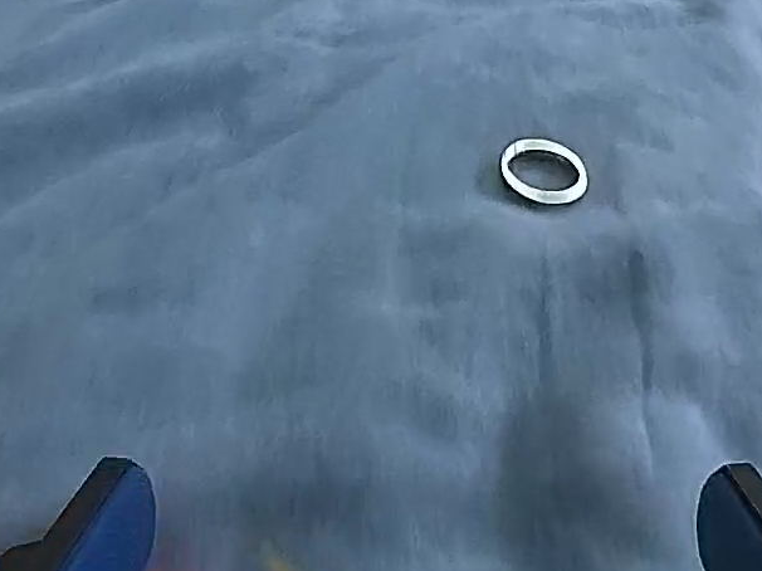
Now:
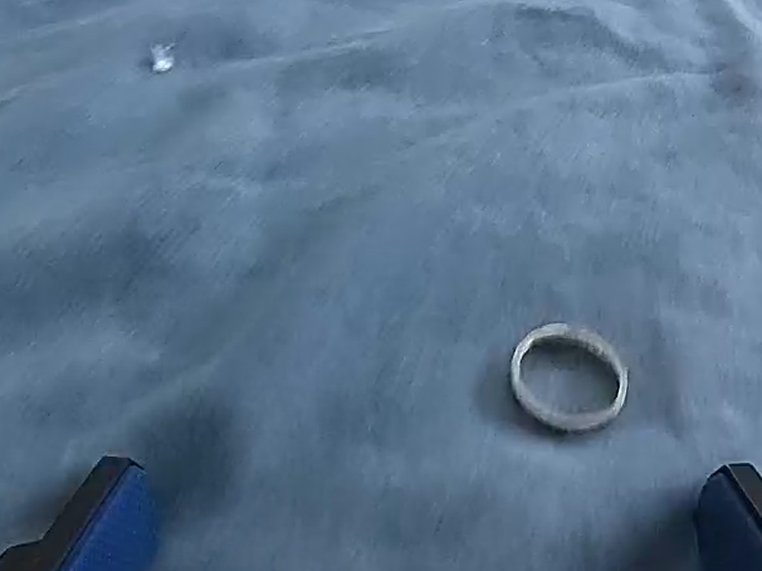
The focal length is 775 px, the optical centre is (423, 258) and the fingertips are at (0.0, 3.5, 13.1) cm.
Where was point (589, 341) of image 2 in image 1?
[561, 153]
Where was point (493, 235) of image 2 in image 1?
[495, 84]
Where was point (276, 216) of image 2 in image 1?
[340, 67]
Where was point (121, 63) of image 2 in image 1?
out of view
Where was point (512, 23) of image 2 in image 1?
out of view
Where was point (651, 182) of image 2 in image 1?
[622, 64]
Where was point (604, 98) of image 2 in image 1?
[592, 9]
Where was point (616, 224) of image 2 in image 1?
[589, 86]
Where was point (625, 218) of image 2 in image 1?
[596, 83]
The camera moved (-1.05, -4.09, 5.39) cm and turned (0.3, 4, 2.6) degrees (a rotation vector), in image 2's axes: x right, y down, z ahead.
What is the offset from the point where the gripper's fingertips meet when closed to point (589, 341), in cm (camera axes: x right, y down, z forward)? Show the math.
Match in image 1: (561, 153)
Lens distortion: small
Corrected for the turn = (561, 153) rotated by (-0.3, -4, -2.6) degrees = (501, 153)
Parallax in y = 153 − 341 = -188 px
Pixels from centre = 153 − 258 = -105 px
Depth = (focal length × move down − pixels from centre × move ahead) ÷ parallax = (775 × (-4.09) − (-105) × 5.39) ÷ (-188) = (-3169.75 − (-565.95)) ÷ (-188) = -2603.8 ÷ (-188) = 13.9 cm
Right of the camera = (x − centre x) × depth ÷ focal length = (589 − 423) × 13.9 ÷ 775 = 3.0 cm
Down from the camera = (y − centre y) × depth ÷ focal length = (341 − 258) × 13.9 ÷ 775 = 1.5 cm
Offset = (right, down, depth) − fingertips = (3.0, 1.5, 13.9) − (0.0, 3.5, 13.1) = (3.0, -2.0, 0.8) cm
Would closing now pinch that exact spot? maybe
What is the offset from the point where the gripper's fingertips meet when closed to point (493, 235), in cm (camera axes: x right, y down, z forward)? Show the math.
Match in image 1: (495, 84)
Lens distortion: small
Corrected for the turn = (495, 84) rotated by (-0.3, -4, -2.6) degrees = (433, 87)
Parallax in y = 87 − 235 = -148 px
Pixels from centre = 87 − 258 = -171 px
Depth = (focal length × move down − pixels from centre × move ahead) ÷ parallax = (775 × (-4.09) − (-171) × 5.39) ÷ (-148) = (-3169.75 − (-921.69)) ÷ (-148) = -2248.06 ÷ (-148) = 15.2 cm
Right of the camera = (x − centre x) × depth ÷ focal length = (493 − 423) × 15.2 ÷ 775 = 1.4 cm
Down from the camera = (y − centre y) × depth ÷ focal length = (235 − 258) × 15.2 ÷ 775 = -0.5 cm
Offset = (right, down, depth) − fingertips = (1.4, -0.5, 15.2) − (0.0, 3.5, 13.1) = (1.4, -4.0, 2.1) cm
Would closing now pinch that exact spot? no
